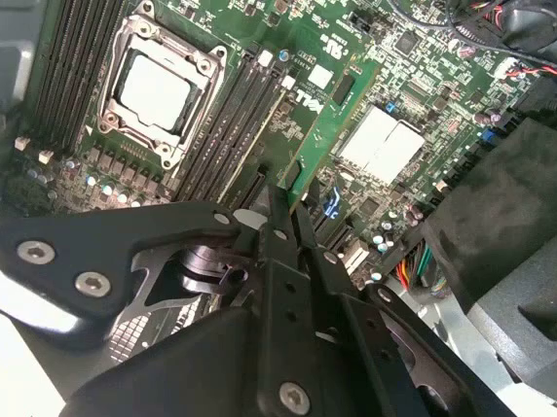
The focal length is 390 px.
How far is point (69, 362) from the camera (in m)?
0.070
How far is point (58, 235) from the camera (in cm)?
8.1
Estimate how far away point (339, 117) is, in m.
0.152
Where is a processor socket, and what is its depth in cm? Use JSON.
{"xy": [163, 85], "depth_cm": 27.3}
